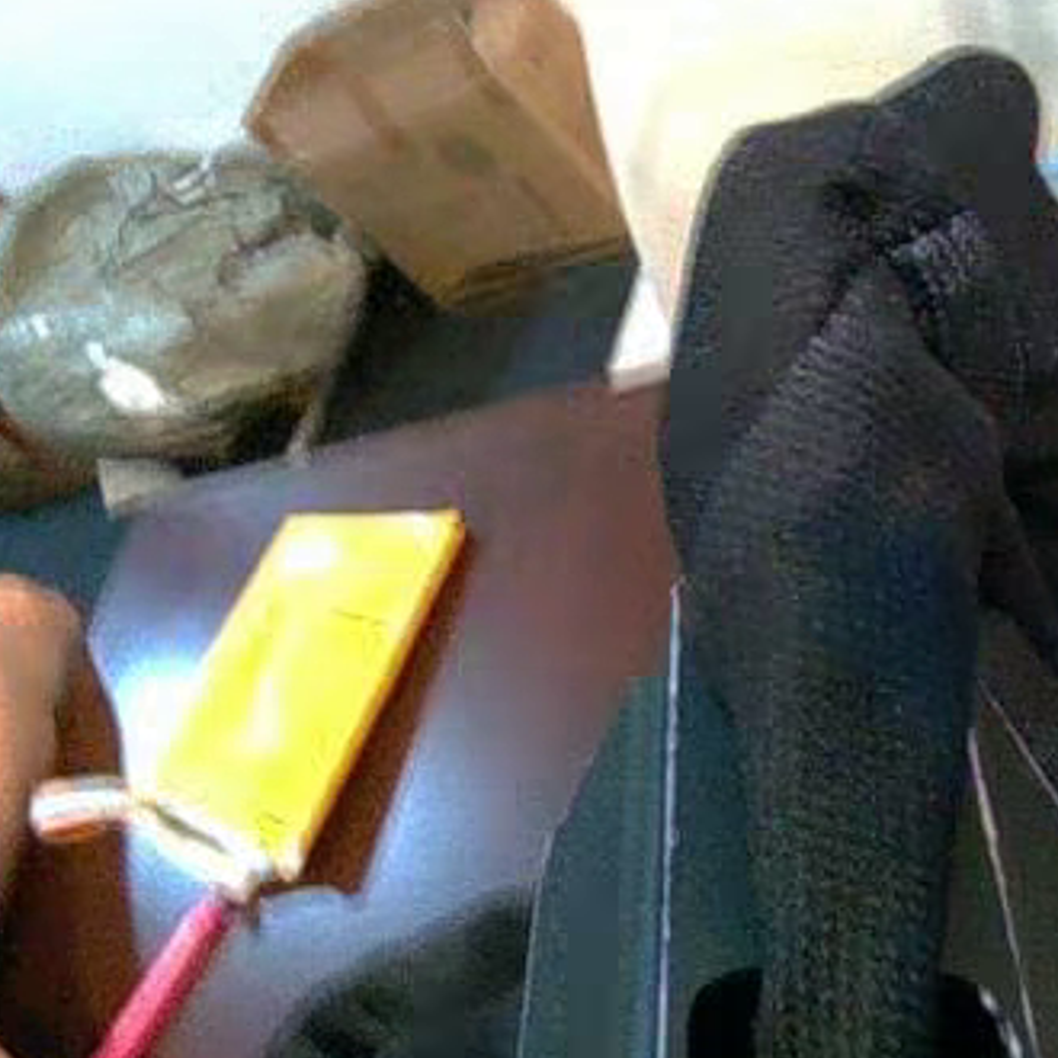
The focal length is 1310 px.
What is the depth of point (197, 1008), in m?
0.455
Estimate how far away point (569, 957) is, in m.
0.064
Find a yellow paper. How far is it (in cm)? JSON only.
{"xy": [319, 636], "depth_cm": 52.0}
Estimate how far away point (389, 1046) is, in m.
0.293
